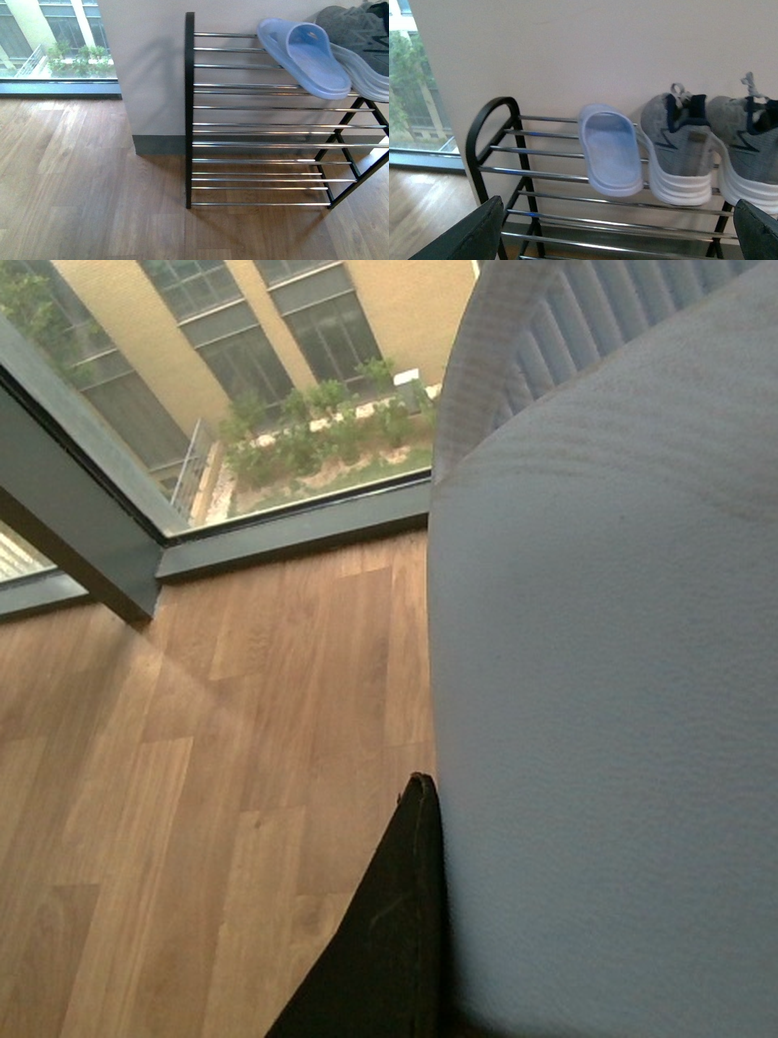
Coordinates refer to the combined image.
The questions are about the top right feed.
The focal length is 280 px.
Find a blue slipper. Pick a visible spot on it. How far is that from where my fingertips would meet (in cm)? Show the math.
Where the fingertips would meet: at (618, 206), depth ≈ 10.0 cm
Blue slipper: at (611, 150), depth ≈ 43.8 cm
Forward = object depth - fingertip depth = 43.8 - 10.0 = 33.8 cm
Right of the fingertips ≈ 1.6 cm
Down from the fingertips ≈ -1.1 cm
Straight-line distance = √(forward² + right² + down²) = √(33.8² + 1.6² + (-1.1)²) = 33.9 cm
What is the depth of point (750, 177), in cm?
33.7
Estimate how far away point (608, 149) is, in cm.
44.0
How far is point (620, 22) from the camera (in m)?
0.501
